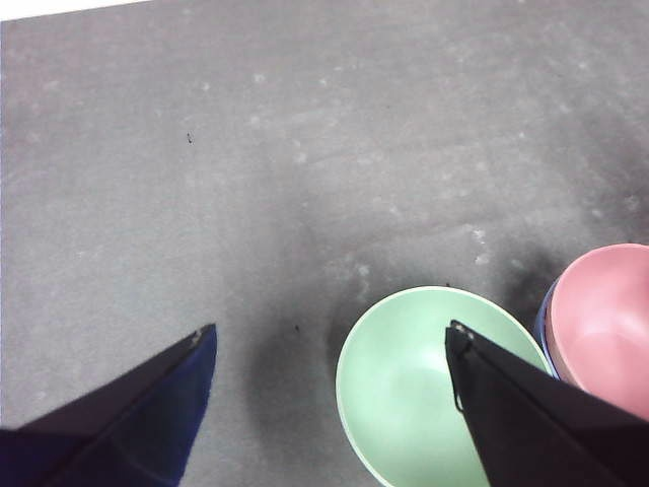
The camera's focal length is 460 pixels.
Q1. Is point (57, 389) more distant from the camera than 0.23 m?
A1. Yes

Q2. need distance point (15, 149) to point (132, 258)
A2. 0.219 m

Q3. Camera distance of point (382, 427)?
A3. 0.357 m

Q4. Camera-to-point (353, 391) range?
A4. 0.356 m

